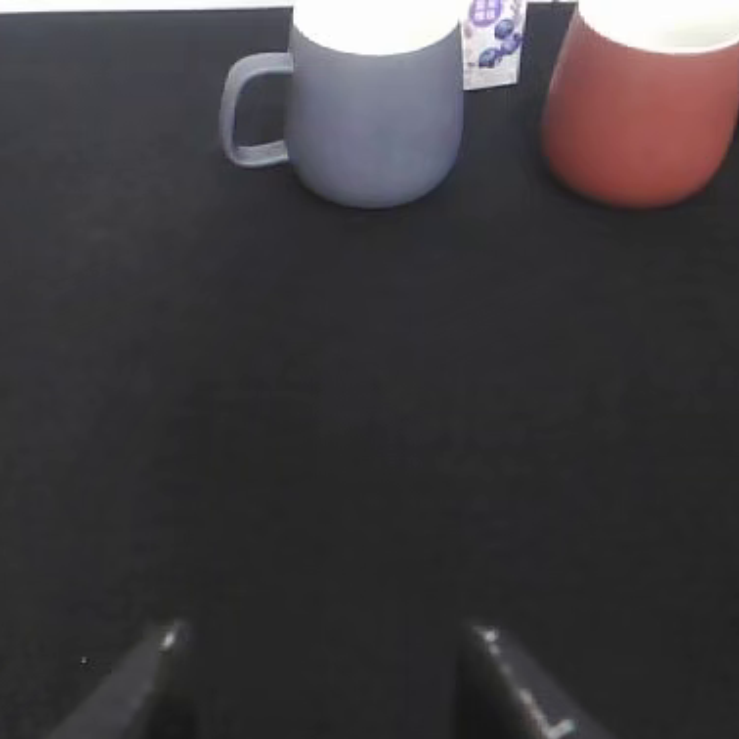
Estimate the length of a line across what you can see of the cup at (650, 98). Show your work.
Actual size ≈ 8.3 cm
Edge pixels: (552, 85), (737, 111)
Size in the image = √((737 - 552)² + (111 - 85)²) = 187 px
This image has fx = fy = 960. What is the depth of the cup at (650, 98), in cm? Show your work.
Distance = focal length × actual size / size in the image = 960 × 8.3 / 187 = 42.6 cm
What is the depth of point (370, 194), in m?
0.46
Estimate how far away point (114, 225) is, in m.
0.47
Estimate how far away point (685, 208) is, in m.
0.46
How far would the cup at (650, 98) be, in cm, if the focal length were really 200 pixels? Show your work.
Distance = focal length × actual size / size in the image = 200 × 8.3 / 187 = 8.9 cm
